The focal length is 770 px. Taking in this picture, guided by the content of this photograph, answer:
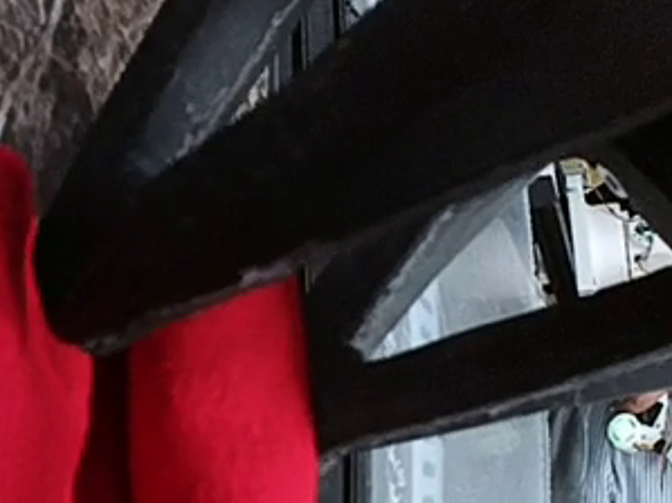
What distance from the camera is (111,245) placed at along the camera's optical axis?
0.215ft

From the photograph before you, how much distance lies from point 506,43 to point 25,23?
73 millimetres

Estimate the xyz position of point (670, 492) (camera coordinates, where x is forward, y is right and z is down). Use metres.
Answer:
(0.846, 0.412, 0.278)

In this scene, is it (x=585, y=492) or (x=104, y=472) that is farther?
(x=585, y=492)

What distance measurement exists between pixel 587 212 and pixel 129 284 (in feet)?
3.069

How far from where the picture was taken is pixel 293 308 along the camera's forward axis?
93mm

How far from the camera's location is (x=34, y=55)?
9.5 cm

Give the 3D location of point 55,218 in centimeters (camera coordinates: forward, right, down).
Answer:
(7.1, -2.7, -0.3)

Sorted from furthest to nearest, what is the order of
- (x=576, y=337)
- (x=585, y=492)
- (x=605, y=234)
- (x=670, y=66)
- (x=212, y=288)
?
(x=605, y=234), (x=585, y=492), (x=576, y=337), (x=212, y=288), (x=670, y=66)

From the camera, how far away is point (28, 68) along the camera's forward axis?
9.4 centimetres

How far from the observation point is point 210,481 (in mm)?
77

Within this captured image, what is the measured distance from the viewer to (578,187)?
0.949 m

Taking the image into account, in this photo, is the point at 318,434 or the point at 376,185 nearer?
the point at 376,185

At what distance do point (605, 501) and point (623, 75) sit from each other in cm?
92.4

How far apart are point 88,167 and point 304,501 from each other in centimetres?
4.4

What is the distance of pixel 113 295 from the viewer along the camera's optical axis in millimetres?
65

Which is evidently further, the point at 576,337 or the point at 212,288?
the point at 576,337

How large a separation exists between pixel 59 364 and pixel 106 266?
0.017 meters

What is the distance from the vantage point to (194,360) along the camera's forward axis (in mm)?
81

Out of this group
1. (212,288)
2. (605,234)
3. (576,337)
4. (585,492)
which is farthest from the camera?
(605,234)

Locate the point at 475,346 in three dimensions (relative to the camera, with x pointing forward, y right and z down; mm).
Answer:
(92, 17, 11)

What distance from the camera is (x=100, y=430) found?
0.080 m
